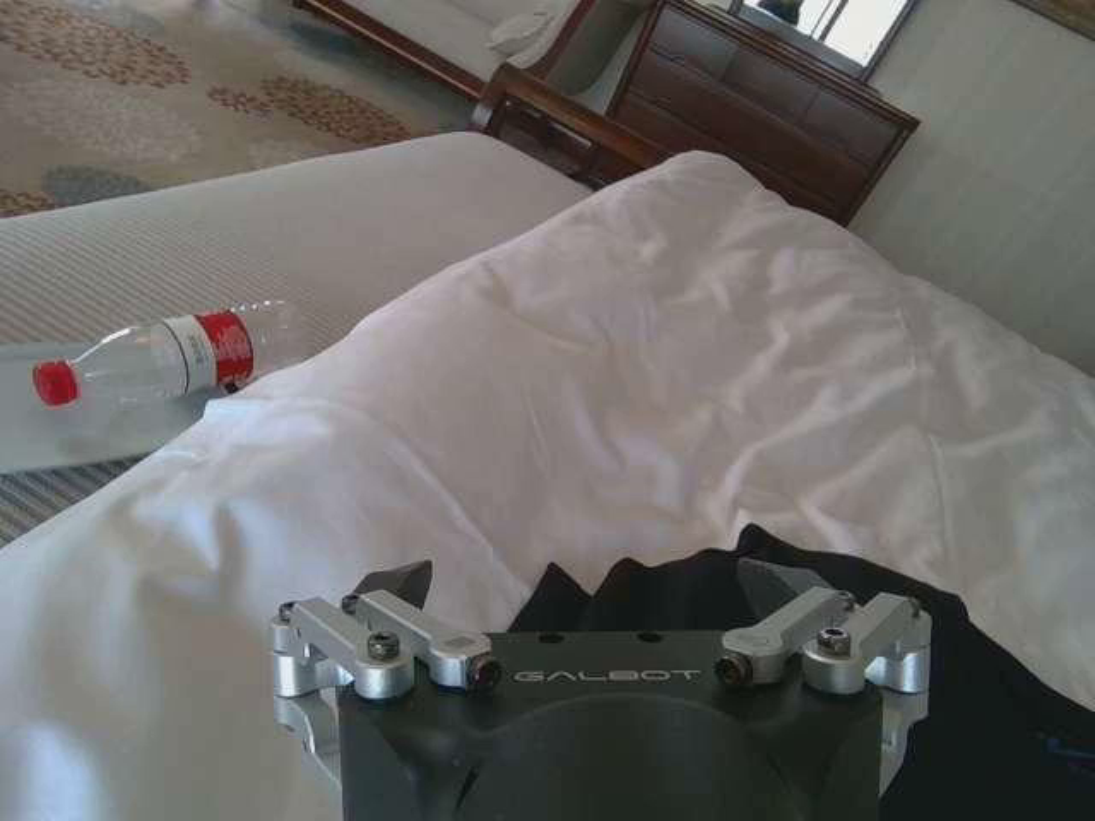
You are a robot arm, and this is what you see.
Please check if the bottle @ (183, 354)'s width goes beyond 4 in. no
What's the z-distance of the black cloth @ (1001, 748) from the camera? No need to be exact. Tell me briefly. About 14 in from the camera.
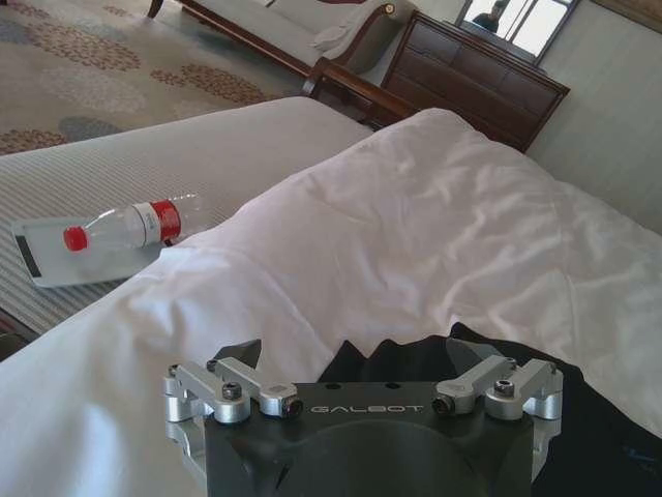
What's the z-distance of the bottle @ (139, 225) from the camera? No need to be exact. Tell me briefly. About 23 in from the camera.
